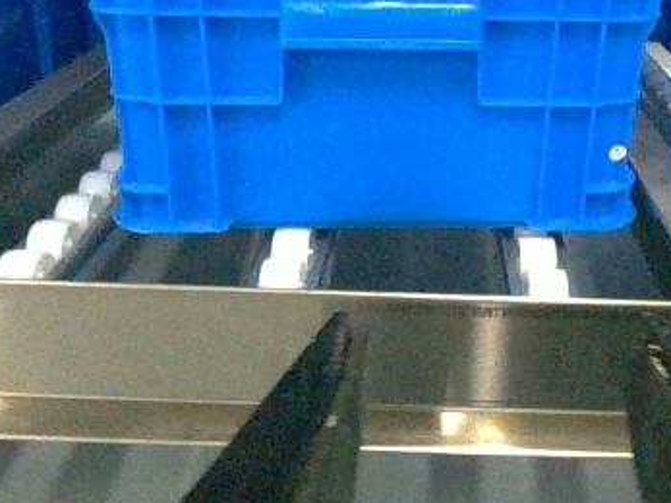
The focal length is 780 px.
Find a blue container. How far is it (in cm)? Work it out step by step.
Position in the image: (391, 60)
Edges: (111, 62), (641, 59)
Apparent size = sqrt((641 - 111)^2 + (62 - 59)^2) = 530 px
Real size: about 29.0 cm
Distance = focal length * real size / apparent size = 780 * 29.0 / 530 = 42.7 cm
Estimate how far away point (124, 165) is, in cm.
44.2
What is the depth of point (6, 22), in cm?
62.3
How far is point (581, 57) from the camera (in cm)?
43.0
